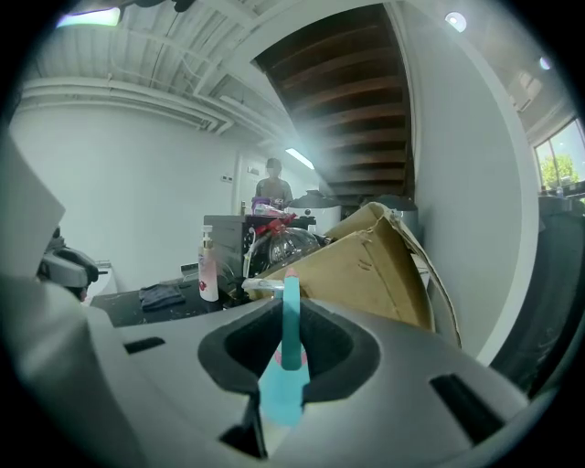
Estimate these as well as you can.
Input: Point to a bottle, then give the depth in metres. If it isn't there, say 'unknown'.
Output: (208, 272), 0.40 m
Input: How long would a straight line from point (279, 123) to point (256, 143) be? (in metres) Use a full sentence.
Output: The 3D distance between point (279, 123) and point (256, 143) comes to 0.78 m.
